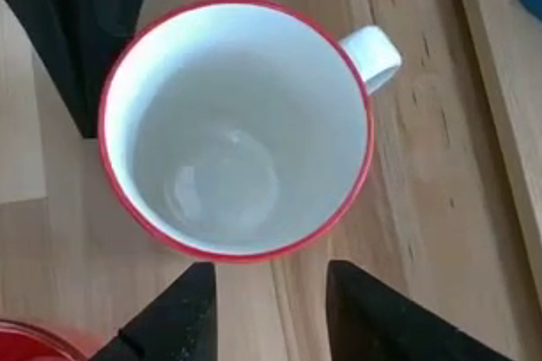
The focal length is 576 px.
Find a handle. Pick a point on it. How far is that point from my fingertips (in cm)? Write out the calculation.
Where the fingertips would meet: pixel (277, 288), depth ≈ 10.9 cm
Handle: pixel (371, 47), depth ≈ 19.4 cm
Forward = object depth - fingertip depth = 19.4 - 10.9 = 8.5 cm
Right of the fingertips ≈ 4.0 cm
Down from the fingertips ≈ -6.7 cm
Straight-line distance = sqrt(forward^2 + right^2 + down^2) = sqrt(8.5^2 + 4.0^2 + (-6.7)^2) = 11.5 cm
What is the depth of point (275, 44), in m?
0.194
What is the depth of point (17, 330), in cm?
16.1
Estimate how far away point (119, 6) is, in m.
0.183
